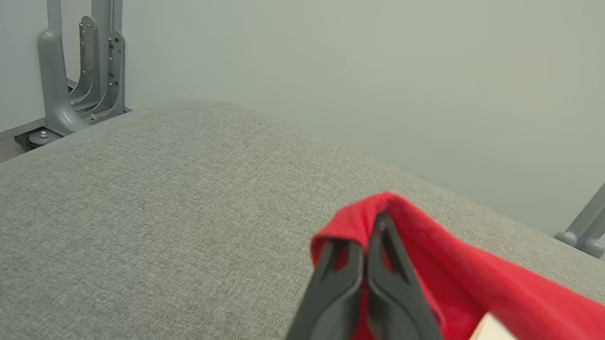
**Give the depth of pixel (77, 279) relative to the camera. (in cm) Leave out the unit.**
20.7

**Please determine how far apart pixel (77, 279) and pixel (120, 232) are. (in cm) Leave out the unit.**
3.9

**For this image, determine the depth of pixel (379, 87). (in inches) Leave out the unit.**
26.3

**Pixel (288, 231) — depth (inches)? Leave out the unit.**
10.5

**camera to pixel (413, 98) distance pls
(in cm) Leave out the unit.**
65.5

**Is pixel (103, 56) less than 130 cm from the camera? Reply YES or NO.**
YES

